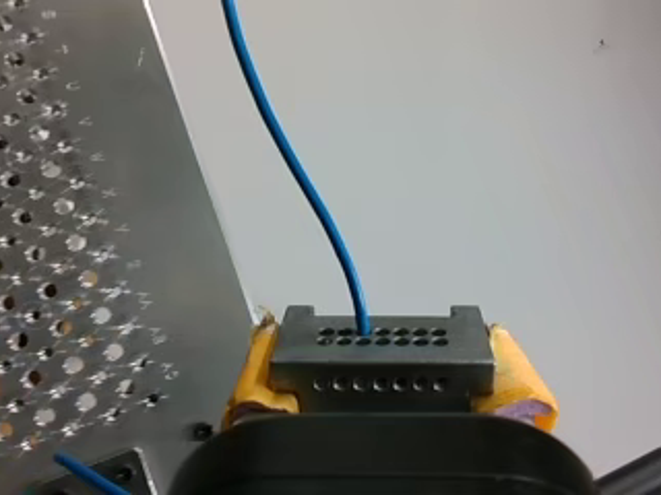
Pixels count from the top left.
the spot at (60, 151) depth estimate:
34 centimeters.
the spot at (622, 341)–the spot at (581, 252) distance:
7 centimeters.
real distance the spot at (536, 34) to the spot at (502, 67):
4 centimeters.
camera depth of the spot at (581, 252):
41 centimeters.
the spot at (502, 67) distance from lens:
41 centimeters.
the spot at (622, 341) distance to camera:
41 centimeters.
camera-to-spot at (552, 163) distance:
42 centimeters.
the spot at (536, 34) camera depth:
42 centimeters.
